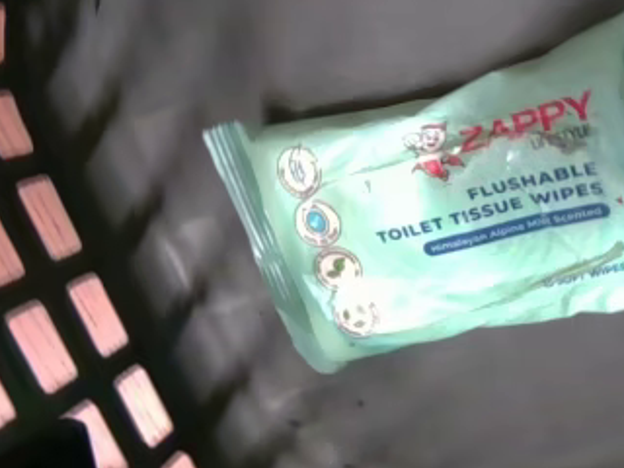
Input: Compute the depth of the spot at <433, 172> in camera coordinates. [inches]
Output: Roughly 6.3 in.
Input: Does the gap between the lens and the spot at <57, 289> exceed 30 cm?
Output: No.
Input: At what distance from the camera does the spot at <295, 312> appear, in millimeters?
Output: Roughly 193 mm.
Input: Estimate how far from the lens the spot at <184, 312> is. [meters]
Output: Roughly 0.235 m.
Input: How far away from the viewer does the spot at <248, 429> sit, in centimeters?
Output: Roughly 24.1 cm.
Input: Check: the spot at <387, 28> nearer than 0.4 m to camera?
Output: Yes.
